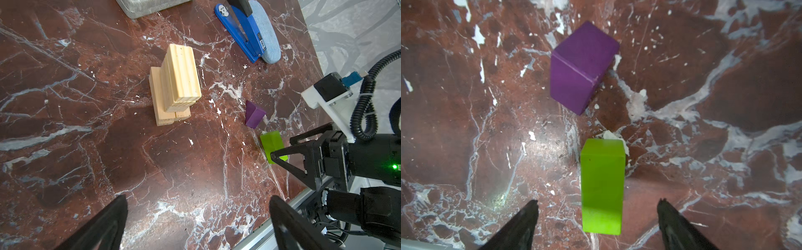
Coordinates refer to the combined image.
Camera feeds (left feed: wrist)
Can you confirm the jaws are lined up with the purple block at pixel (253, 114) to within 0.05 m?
no
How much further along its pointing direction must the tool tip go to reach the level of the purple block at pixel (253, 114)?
0.208 m
